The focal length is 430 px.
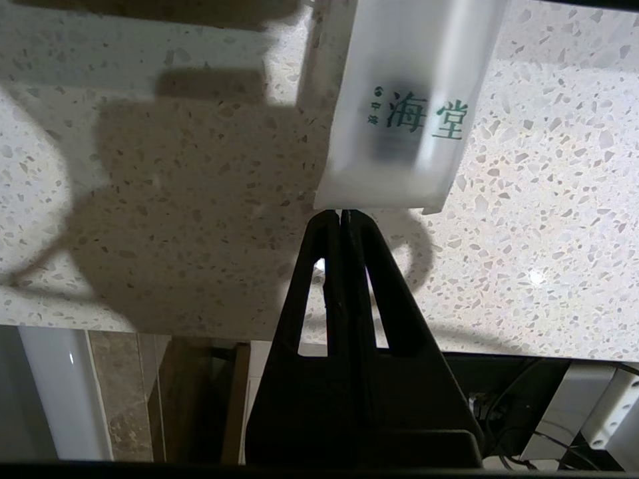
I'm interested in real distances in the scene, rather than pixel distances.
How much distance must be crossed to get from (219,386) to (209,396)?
42mm

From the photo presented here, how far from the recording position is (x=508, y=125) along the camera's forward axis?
16.3 cm

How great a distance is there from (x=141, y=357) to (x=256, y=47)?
518 mm

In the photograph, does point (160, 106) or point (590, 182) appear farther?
point (590, 182)

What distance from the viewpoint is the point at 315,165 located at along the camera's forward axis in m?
0.166

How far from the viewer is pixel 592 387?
433 millimetres

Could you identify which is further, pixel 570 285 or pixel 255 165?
pixel 570 285

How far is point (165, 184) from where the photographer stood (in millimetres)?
166

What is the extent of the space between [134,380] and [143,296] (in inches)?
18.01

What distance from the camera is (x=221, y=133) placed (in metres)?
0.158

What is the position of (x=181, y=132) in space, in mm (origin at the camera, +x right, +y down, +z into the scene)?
(-51, -39, 157)

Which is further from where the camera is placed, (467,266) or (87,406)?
(87,406)

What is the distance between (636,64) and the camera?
0.155 m

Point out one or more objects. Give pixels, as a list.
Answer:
- slim packet [411,100]

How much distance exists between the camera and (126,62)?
143 millimetres

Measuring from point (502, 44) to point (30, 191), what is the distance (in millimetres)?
182

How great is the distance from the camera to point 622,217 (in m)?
0.186

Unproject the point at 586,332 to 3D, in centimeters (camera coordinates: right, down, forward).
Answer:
(13.4, 4.6, 21.9)
